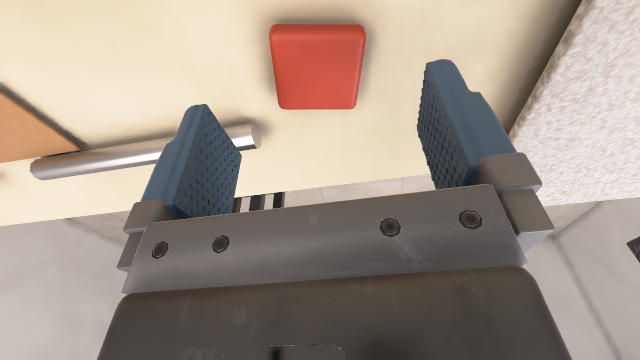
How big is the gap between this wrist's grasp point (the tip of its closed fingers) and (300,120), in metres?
0.060

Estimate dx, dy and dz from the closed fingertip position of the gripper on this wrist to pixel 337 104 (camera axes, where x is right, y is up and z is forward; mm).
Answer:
(11, 15, 32)

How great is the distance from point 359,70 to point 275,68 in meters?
0.045

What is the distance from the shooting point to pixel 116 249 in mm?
2256

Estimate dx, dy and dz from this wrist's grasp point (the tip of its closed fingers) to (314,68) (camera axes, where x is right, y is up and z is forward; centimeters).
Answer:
(-0.2, 2.8, 1.2)

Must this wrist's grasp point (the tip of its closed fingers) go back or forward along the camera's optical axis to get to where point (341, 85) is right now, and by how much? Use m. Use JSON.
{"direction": "forward", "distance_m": 0.021}

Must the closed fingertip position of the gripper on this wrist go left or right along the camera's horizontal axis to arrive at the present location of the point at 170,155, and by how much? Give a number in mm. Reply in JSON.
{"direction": "left", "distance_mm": 57}

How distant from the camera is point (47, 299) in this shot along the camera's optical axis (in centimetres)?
173.9

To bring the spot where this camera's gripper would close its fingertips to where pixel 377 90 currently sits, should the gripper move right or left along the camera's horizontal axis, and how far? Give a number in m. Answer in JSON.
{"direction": "right", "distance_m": 0.037}

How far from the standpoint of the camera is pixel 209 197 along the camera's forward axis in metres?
0.113

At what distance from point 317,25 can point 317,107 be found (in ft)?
0.147

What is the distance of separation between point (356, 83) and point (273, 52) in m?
0.047

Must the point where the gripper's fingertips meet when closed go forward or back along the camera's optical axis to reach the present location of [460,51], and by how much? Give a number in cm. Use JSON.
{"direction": "forward", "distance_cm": 1.8}

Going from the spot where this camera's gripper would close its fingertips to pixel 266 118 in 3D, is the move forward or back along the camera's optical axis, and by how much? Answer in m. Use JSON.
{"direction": "forward", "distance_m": 0.056}

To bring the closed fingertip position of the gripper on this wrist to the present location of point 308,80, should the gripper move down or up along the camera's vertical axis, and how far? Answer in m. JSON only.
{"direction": "up", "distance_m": 0.024}

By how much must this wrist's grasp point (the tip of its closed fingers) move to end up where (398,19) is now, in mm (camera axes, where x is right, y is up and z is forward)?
(40, 49, 4)

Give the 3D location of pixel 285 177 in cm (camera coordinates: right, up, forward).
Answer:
(-3.1, 0.2, 24.2)

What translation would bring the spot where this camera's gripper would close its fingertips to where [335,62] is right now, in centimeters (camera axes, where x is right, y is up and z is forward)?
(0.9, 3.0, 0.9)

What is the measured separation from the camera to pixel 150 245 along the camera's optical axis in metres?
0.073

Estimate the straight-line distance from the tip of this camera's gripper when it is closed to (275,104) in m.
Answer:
0.057
